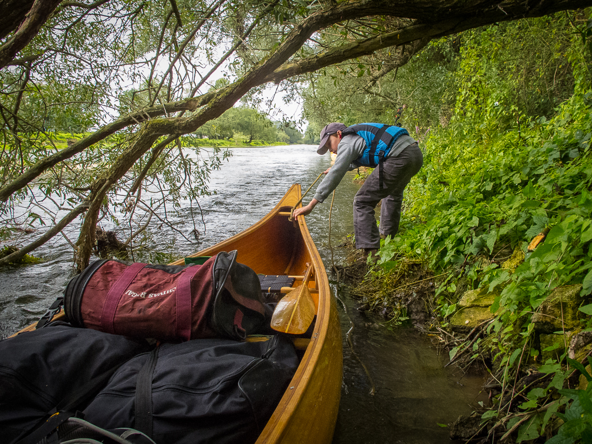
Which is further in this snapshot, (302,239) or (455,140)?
(455,140)

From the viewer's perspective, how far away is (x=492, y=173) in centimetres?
312

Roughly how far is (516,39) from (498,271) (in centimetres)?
495

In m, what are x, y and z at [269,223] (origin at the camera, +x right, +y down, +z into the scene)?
(-0.32, 0.02, 3.86)

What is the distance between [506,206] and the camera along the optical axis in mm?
2451

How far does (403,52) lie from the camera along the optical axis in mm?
3134

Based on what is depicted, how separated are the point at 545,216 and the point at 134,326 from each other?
7.62 ft

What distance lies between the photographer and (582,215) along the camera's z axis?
5.66ft

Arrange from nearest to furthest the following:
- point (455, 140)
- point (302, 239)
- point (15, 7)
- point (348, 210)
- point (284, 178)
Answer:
point (15, 7) < point (302, 239) < point (455, 140) < point (348, 210) < point (284, 178)

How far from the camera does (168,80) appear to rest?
353 centimetres

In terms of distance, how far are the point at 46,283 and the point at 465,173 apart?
527 cm

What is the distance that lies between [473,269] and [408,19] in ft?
7.65

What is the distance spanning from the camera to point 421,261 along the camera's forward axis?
9.97 feet

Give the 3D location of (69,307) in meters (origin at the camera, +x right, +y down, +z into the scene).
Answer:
(-1.06, 0.40, 1.50)

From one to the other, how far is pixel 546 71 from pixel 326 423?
6.13 m

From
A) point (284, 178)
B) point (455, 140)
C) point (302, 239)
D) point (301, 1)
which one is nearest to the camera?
point (301, 1)

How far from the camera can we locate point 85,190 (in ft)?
10.7

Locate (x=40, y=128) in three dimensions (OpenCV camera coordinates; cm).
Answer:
(-273, -100, 344)

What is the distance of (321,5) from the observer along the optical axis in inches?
106

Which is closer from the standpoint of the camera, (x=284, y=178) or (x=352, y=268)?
(x=352, y=268)

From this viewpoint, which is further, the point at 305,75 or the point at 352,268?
the point at 305,75

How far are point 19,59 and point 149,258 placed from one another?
266cm

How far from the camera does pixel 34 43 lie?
333 centimetres
